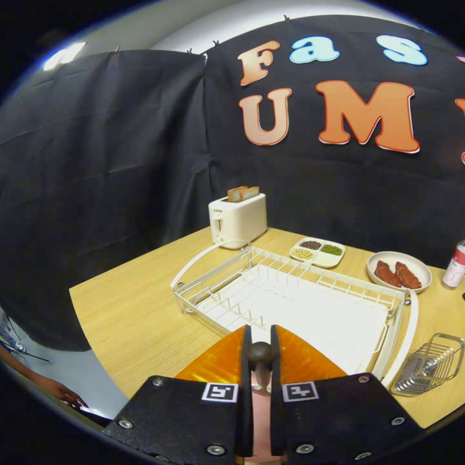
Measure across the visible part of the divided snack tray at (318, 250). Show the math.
True span ≈ 15.2 cm
Edge pixels: (293, 246), (342, 258)
Span in the image = sqrt((342 - 293)^2 + (258 - 246)^2) = 50 px
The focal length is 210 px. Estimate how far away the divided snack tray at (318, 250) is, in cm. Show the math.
Depth = focal length * true span / span in the image = 210 * 15.2 / 50 = 63.8 cm
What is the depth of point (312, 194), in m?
0.756
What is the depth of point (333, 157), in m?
0.640
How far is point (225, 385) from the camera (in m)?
0.065
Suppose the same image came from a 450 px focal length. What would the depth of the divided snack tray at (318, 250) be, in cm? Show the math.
Depth = focal length * true span / span in the image = 450 * 15.2 / 50 = 136.8 cm
